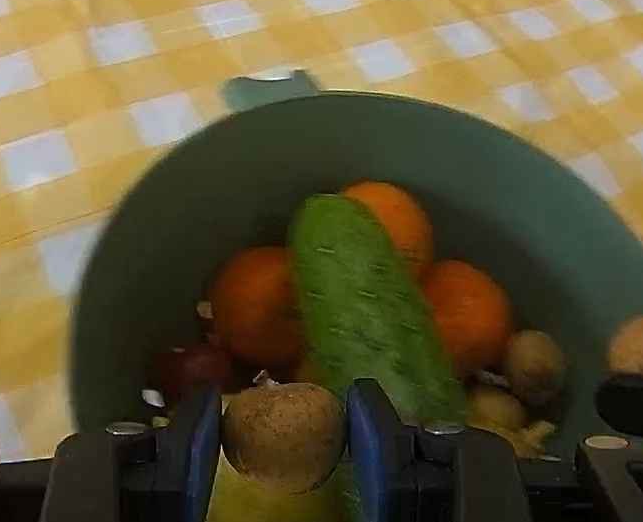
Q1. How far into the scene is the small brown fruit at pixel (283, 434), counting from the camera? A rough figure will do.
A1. 140 mm

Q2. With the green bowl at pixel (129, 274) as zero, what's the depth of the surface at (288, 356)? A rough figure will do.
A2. 39 mm

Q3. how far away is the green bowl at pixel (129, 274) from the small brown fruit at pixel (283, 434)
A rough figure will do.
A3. 95 mm

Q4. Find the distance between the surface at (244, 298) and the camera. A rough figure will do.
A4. 251 mm

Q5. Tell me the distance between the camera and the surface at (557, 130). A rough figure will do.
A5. 388 mm

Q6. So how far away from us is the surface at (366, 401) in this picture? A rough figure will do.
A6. 128 mm

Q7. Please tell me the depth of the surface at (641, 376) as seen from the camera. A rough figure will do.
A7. 183 mm

